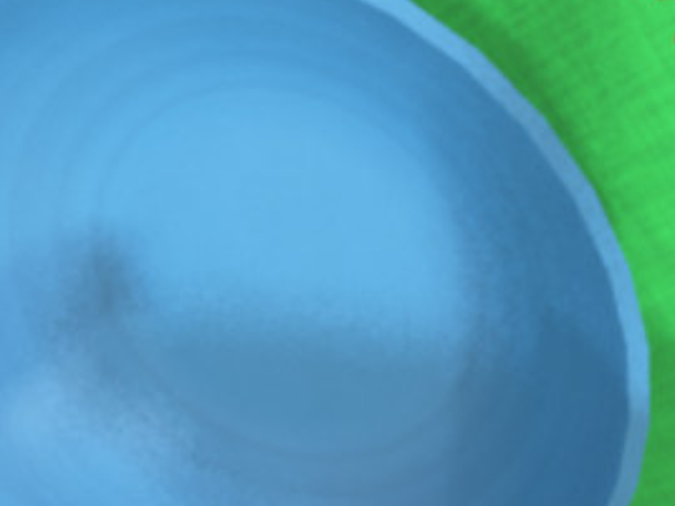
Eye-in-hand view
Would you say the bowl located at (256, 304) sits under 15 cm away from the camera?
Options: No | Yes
No
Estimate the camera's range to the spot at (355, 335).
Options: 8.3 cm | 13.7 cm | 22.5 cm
22.5 cm
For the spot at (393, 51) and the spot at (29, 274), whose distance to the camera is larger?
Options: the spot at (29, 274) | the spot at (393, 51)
the spot at (29, 274)
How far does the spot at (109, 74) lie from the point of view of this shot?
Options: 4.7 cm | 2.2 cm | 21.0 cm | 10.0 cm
21.0 cm
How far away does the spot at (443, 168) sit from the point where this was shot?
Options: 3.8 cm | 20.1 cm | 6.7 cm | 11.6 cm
20.1 cm
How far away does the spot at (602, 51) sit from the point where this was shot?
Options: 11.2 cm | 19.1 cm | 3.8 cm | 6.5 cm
19.1 cm
